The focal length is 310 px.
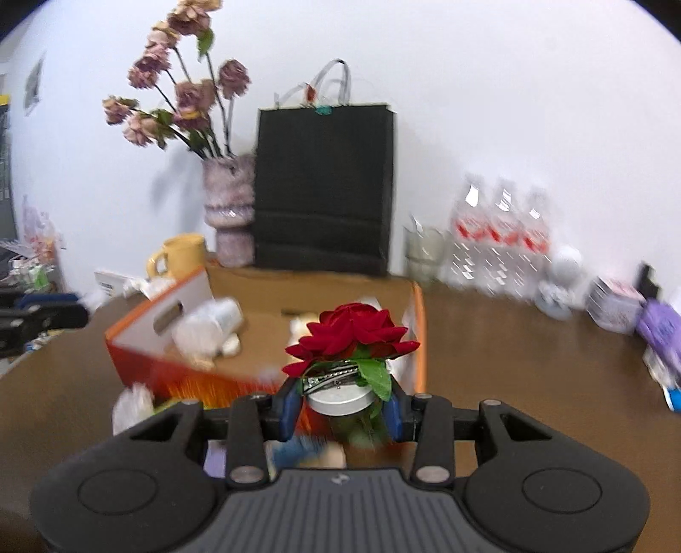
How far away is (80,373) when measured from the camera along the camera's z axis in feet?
1.071

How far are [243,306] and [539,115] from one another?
2.088 ft

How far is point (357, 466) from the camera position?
0.253m

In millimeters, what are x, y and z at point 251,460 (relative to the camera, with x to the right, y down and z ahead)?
(-19, 33, 61)

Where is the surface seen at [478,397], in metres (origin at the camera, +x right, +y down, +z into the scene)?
(0.158, 0.104, 0.330)

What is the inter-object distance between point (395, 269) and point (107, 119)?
0.744 m

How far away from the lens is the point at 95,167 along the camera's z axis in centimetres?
85.8

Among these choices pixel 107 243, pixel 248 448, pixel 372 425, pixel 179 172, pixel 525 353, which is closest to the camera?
pixel 248 448

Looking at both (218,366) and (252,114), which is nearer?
(218,366)

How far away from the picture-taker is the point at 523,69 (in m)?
0.388

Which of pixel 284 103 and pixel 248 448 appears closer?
pixel 248 448

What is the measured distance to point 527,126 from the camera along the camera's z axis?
0.442 meters

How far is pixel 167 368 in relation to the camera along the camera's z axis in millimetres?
266

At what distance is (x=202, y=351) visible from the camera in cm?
36.1

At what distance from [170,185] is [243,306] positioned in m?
0.560

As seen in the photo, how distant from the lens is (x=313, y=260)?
22.88 inches

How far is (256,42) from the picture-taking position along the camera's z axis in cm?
51.5

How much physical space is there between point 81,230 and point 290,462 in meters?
1.454

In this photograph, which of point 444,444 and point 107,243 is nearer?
point 444,444

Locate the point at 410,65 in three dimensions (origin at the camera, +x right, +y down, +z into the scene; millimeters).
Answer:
(134, -458, 462)

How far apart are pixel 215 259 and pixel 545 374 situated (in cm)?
68.8

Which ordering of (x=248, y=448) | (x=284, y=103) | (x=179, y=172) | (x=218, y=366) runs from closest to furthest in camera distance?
(x=248, y=448) < (x=218, y=366) < (x=284, y=103) < (x=179, y=172)

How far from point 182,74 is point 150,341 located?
28.34 inches
